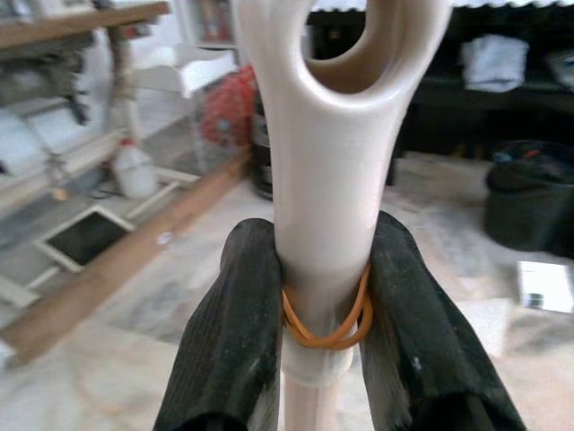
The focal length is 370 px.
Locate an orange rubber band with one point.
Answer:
(326, 342)

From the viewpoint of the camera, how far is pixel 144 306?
105.3cm

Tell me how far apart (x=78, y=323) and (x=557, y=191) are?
134.2cm

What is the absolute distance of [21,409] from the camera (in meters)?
0.85

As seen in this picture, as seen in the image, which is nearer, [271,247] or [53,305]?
[271,247]

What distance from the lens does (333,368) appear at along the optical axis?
0.330ft

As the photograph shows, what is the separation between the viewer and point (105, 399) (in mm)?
856

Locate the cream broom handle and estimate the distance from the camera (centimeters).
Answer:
[336, 180], 6.2 centimeters

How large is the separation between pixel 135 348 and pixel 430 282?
1.03 m

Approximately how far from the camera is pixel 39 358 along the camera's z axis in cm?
94.2

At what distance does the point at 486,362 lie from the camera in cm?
8.4

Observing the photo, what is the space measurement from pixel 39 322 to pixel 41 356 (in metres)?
0.09

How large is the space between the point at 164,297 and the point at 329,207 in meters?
1.11

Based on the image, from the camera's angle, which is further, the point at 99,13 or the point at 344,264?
the point at 99,13

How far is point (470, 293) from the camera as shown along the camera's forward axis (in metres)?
1.03

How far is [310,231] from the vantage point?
0.07 m

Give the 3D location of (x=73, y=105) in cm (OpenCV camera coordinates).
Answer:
(-59.7, -29.9, 100.9)

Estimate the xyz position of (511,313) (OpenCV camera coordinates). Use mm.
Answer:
(586, 264, 971)
